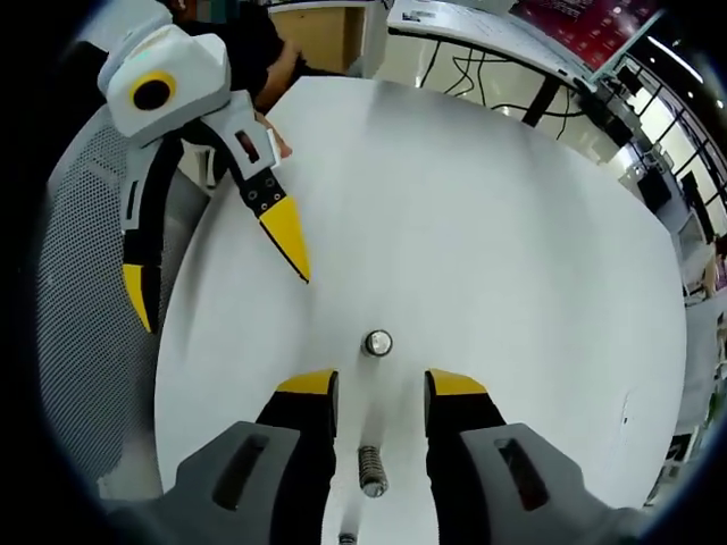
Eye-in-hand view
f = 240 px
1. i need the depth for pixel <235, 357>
15.7 centimetres.
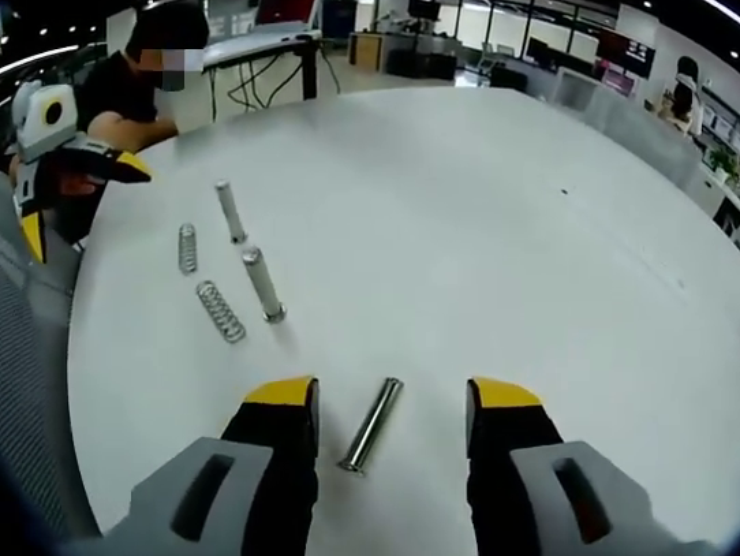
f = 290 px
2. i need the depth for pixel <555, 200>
30.0 centimetres.
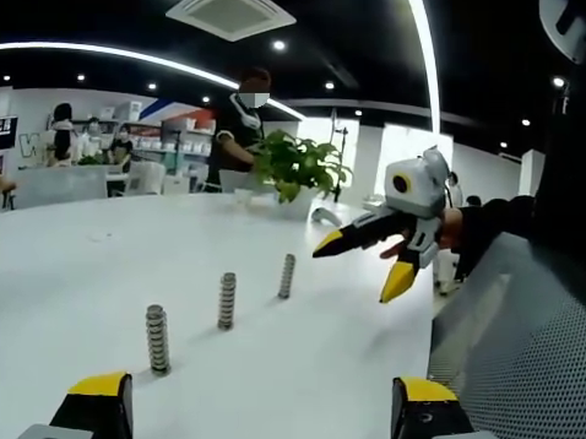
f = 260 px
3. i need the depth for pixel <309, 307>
31.3 centimetres.
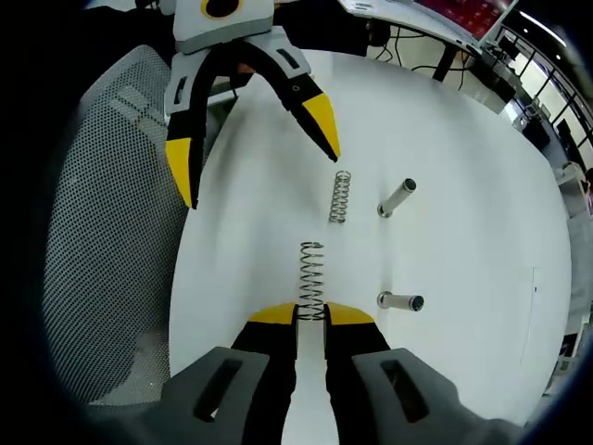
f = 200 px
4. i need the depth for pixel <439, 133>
23.8 centimetres.
